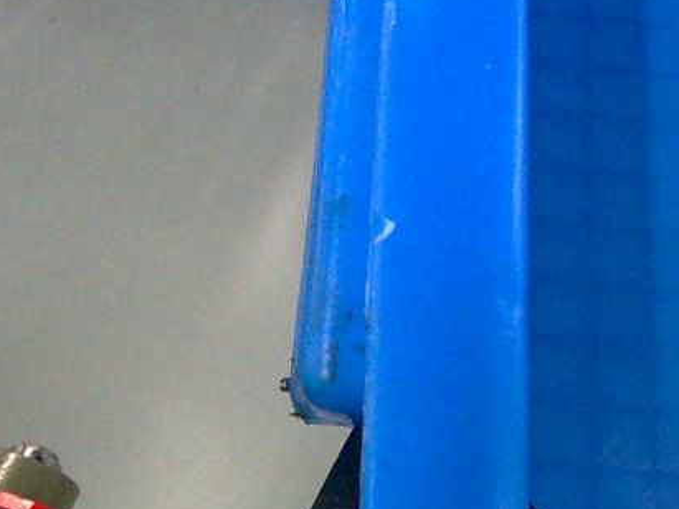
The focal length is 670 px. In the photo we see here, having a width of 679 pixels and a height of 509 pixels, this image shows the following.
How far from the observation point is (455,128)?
0.229 ft

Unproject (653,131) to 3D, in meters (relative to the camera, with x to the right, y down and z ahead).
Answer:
(0.116, -0.045, 0.247)

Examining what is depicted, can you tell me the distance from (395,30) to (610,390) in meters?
0.184

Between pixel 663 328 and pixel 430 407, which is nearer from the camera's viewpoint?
pixel 430 407

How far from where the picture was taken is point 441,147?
0.226ft

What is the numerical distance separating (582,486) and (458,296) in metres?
0.176

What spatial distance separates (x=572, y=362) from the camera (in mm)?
223

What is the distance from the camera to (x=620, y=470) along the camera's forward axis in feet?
0.698

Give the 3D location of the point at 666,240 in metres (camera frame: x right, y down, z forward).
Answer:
(0.116, -0.005, 0.235)

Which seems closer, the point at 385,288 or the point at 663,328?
the point at 385,288

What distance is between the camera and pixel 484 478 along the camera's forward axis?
0.061m

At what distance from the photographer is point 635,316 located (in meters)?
0.227

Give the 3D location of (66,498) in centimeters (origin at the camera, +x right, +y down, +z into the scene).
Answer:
(-15.7, 14.0, 37.7)

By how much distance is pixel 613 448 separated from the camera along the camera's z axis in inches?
8.46

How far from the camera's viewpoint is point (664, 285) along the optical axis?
9.07 inches

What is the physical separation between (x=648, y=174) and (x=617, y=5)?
69mm

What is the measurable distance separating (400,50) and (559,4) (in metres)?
0.217

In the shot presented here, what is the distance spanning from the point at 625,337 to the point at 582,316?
0.016 meters

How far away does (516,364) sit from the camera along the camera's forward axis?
0.064 metres
